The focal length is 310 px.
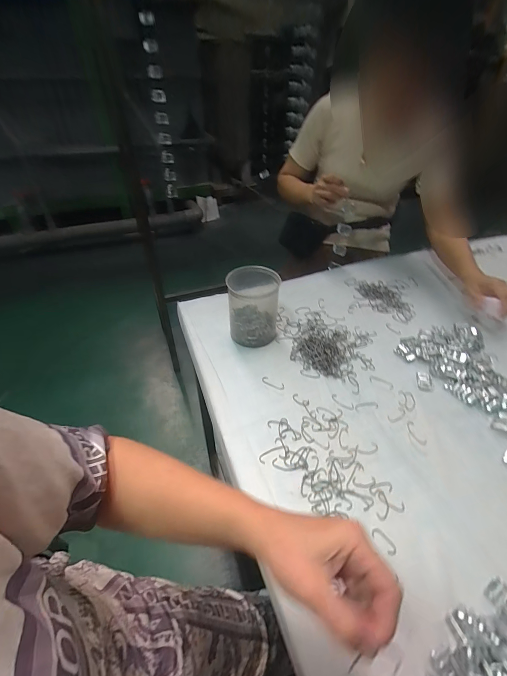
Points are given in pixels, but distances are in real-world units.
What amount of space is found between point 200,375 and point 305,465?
10.07 inches

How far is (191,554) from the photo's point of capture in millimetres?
1031

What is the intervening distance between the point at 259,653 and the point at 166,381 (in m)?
1.26

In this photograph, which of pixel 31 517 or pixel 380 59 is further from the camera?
pixel 380 59

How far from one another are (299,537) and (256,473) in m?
0.22

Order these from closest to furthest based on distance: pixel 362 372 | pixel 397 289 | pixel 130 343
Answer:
pixel 362 372
pixel 397 289
pixel 130 343

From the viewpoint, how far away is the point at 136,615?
0.38m

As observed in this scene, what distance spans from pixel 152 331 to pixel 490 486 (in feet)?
6.71

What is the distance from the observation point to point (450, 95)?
2.265ft

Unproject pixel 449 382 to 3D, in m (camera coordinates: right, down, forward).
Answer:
(0.356, 0.080, 0.565)

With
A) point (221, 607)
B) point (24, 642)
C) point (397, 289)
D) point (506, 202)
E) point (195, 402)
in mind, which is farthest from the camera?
point (195, 402)

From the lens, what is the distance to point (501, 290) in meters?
0.64

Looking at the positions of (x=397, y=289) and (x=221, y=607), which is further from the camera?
(x=397, y=289)

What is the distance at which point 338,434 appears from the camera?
0.49 metres

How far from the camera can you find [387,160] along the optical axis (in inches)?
31.72

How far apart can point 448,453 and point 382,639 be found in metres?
0.34

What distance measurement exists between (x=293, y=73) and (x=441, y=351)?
1250 mm

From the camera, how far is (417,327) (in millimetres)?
702

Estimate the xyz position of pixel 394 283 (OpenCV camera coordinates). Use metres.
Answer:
(0.377, -0.147, 0.834)

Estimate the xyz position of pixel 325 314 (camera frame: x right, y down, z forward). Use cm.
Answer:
(17.0, -5.4, 72.9)

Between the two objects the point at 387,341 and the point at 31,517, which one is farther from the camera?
the point at 387,341

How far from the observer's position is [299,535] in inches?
9.24

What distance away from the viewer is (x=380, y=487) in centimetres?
43.4
